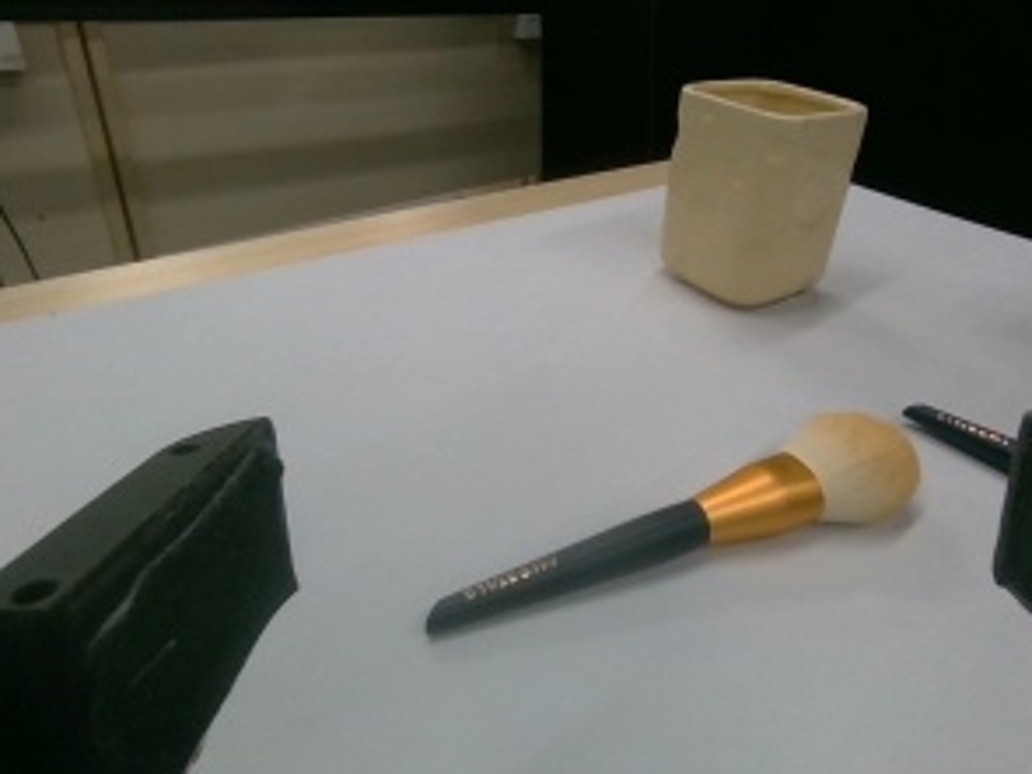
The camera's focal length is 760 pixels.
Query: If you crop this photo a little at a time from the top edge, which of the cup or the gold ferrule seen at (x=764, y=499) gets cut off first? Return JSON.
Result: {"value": "the cup"}
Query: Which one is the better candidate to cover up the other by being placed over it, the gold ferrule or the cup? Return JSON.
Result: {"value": "the cup"}
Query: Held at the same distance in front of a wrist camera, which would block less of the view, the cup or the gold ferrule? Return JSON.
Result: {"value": "the gold ferrule"}
